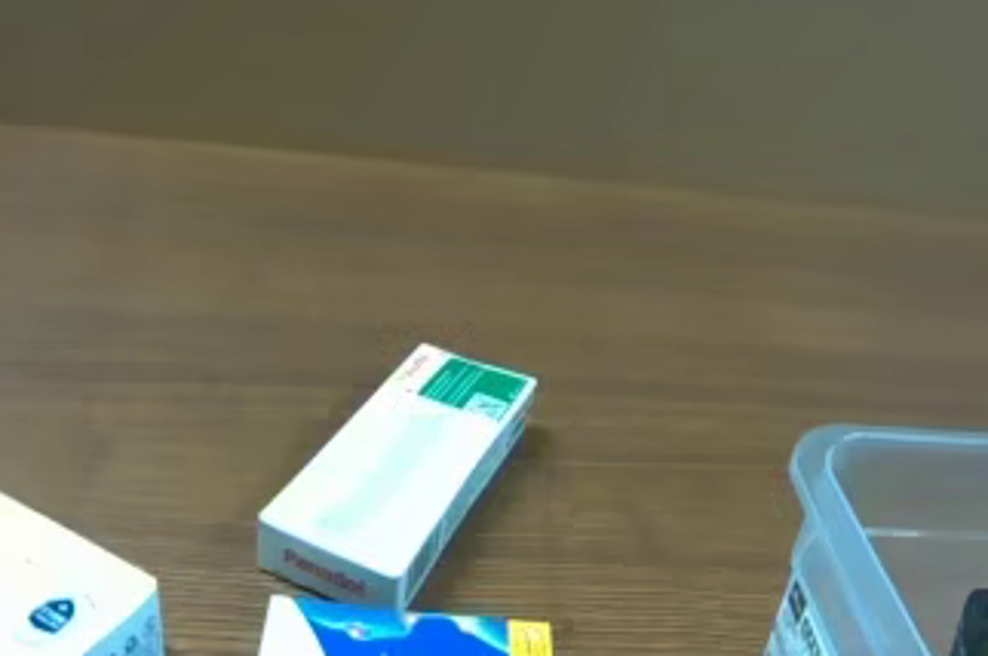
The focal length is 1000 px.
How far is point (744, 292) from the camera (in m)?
0.53
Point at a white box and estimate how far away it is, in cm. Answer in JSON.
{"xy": [357, 528], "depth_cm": 30.5}
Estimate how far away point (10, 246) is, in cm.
47.1
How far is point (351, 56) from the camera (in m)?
0.58
